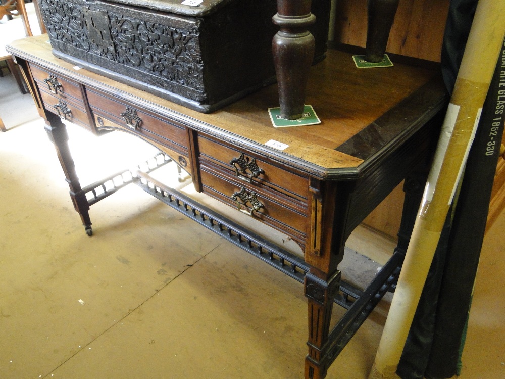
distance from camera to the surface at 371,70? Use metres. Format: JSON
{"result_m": 1.41}
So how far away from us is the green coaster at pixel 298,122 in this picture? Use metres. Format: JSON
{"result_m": 1.21}
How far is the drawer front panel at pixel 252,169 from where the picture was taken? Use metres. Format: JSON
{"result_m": 1.21}
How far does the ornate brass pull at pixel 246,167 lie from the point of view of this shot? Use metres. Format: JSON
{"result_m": 1.22}
